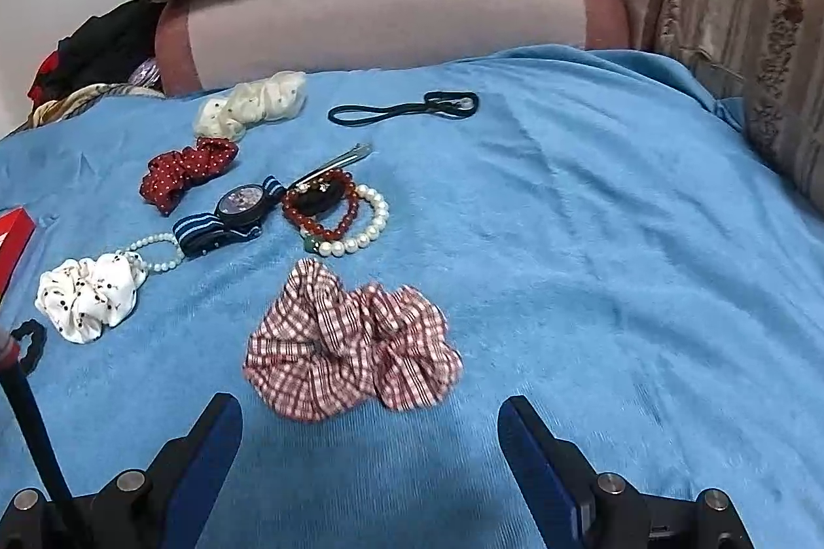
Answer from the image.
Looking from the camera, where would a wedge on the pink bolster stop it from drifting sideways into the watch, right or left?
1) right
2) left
2
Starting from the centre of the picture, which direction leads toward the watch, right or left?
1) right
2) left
2
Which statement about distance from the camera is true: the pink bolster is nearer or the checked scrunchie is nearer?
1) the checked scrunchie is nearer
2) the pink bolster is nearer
1
